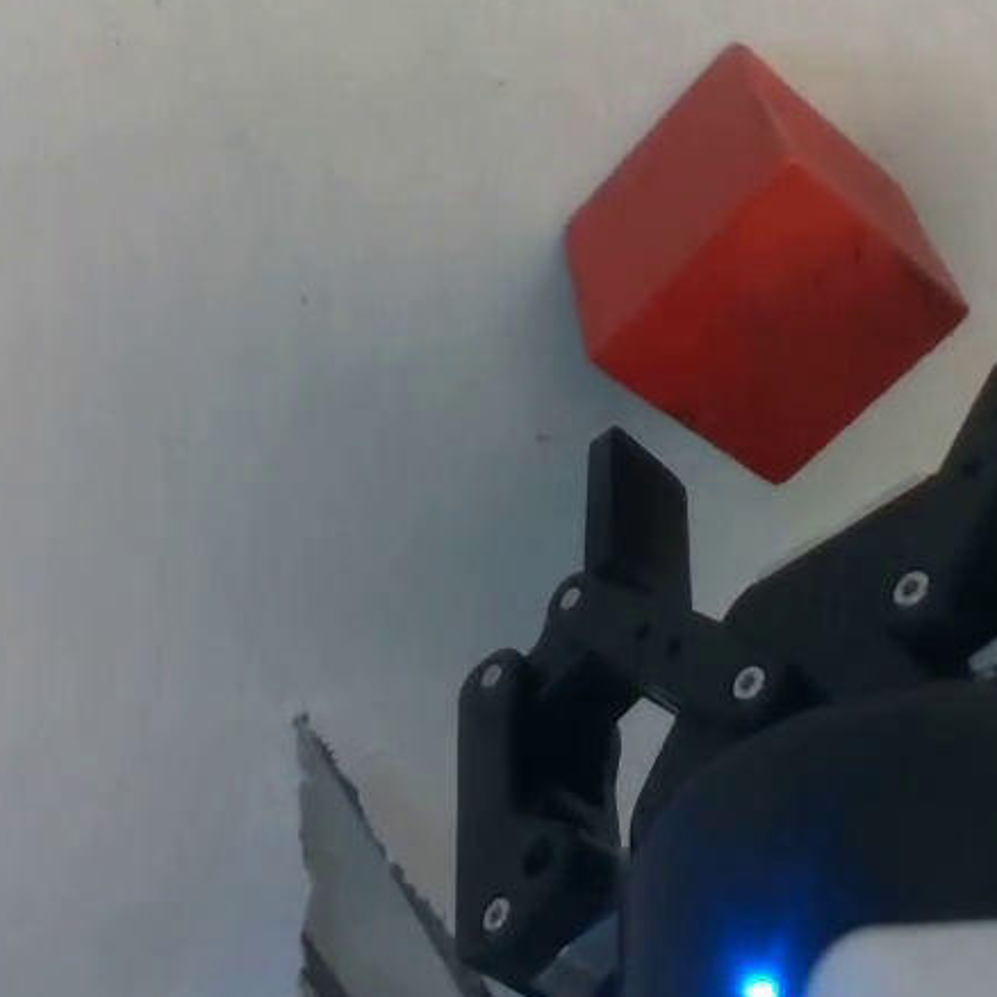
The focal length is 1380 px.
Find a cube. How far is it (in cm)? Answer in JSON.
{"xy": [759, 260], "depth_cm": 22.8}
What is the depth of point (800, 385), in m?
0.246
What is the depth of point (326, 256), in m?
0.272
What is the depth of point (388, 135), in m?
0.258
